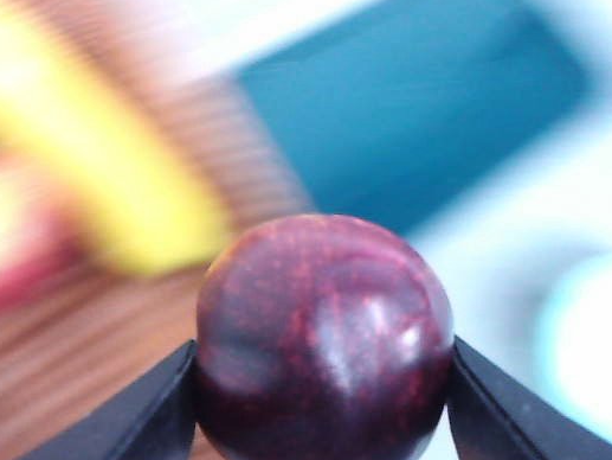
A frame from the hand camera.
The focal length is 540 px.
**Question:** Guess how far point <60, 243> is from the lens. (in cm) A rough figure will do.
**Answer:** 28

**Question:** Check whether the distance from the camera to point <551, 80> exceeds 80 cm.
**Answer:** no

**Question:** what is distance of point <466, 53> to the camera
(in cm) A rough figure will do.
**Answer:** 38

**Question:** Check if point <143, 432> is closer to camera than point <379, 218>.
**Answer:** yes

**Question:** Please tell me the depth of point <7, 230> as seen from the camera. (in cm) A rough figure will do.
**Answer:** 24

**Question:** So is point <392, 113> further from the camera than 21 cm, would you say?
**Answer:** yes

**Question:** In the actual world, point <379, 218> is how far from point <551, 80> (cm)? A rough figure will do.
**Answer:** 17

